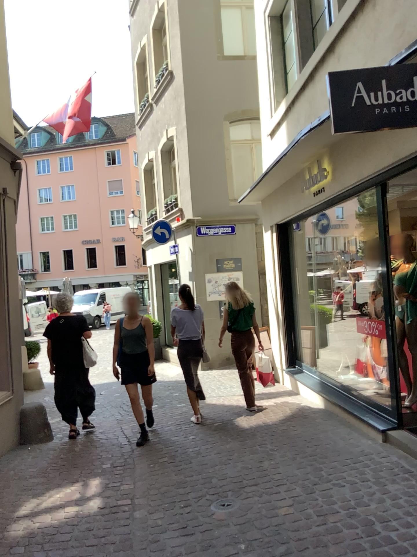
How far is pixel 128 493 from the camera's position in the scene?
3541 millimetres

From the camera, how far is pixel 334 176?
4633 millimetres

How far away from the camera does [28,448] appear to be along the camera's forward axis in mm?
4945

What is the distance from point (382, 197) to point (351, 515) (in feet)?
8.44

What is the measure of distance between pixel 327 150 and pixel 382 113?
1.81 m

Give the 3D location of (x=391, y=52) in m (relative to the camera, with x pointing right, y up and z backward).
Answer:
(1.34, 1.65, -3.40)

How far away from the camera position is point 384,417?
14.1 feet

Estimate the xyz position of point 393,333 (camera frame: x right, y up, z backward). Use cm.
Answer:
(160, -49, -402)

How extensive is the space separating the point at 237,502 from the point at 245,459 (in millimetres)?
853

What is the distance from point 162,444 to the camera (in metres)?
4.80

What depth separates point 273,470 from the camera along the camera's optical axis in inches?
145

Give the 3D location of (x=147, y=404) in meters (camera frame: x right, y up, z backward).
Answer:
(-0.65, -1.35, -4.88)

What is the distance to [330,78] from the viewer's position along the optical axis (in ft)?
9.28

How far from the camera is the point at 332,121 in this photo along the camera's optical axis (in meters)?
2.80

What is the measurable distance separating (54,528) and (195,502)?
947mm

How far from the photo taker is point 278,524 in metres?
2.81
